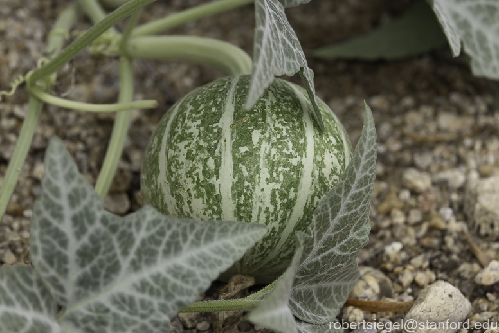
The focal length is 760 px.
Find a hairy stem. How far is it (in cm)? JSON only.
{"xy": [117, 130], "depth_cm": 34.7}
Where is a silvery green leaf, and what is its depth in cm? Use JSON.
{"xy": [337, 238], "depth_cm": 27.0}
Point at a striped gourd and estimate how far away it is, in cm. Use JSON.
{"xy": [245, 164], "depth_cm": 27.7}
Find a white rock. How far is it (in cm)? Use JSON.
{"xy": [371, 285], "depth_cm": 31.6}
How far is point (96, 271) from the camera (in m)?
0.24
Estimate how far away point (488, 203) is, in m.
0.35
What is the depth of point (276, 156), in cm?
27.8
